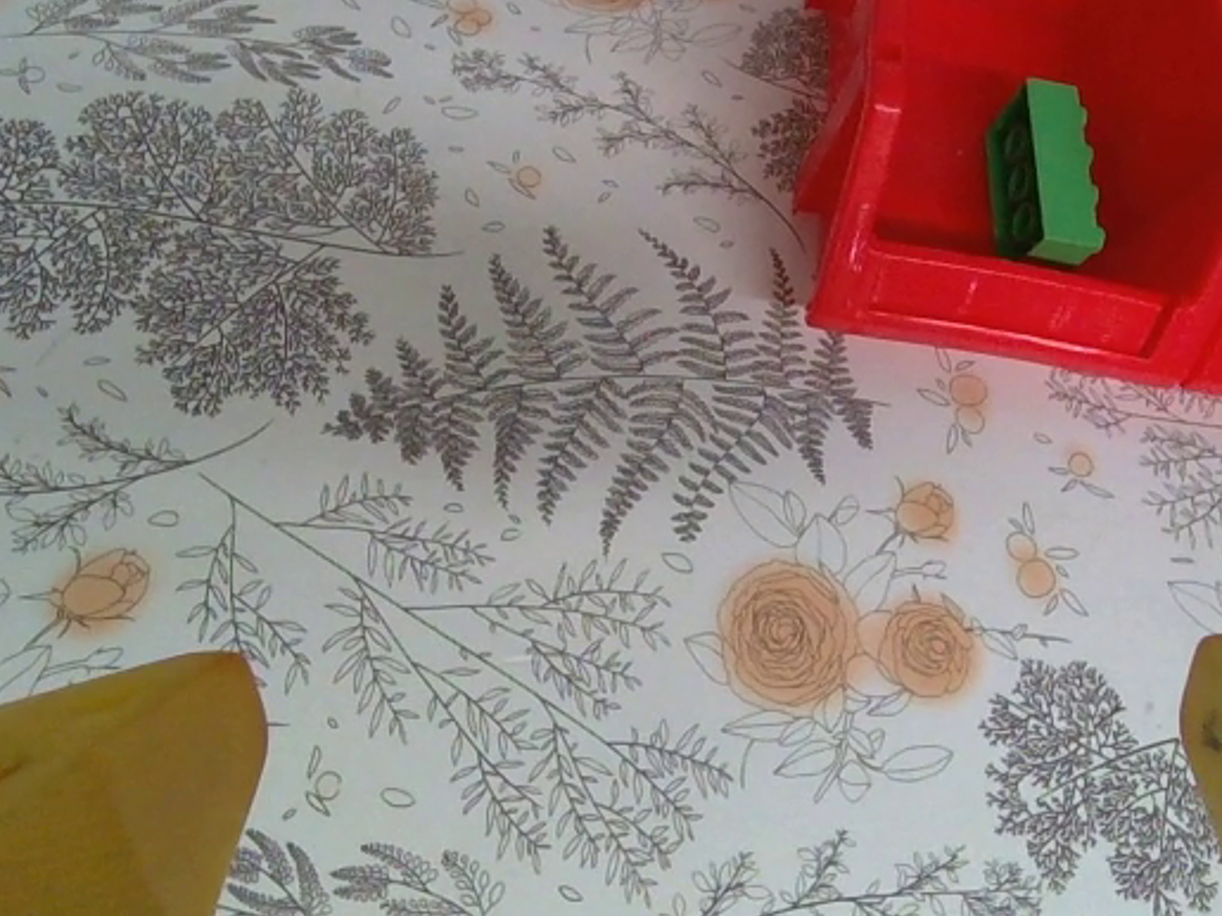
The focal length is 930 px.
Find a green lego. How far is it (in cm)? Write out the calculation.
Location: (1035, 143)
Endpoints: (989, 181), (1090, 166)
Size in the image = √((1090 - 989)² + (181 - 166)²) = 102 px
Real size ≈ 3.5 cm
Distance = focal length · real size / size in the image = 930 · 3.5 / 102 = 31.9 cm
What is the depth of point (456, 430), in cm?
25.9
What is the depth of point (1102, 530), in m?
0.289
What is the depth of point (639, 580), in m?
0.254
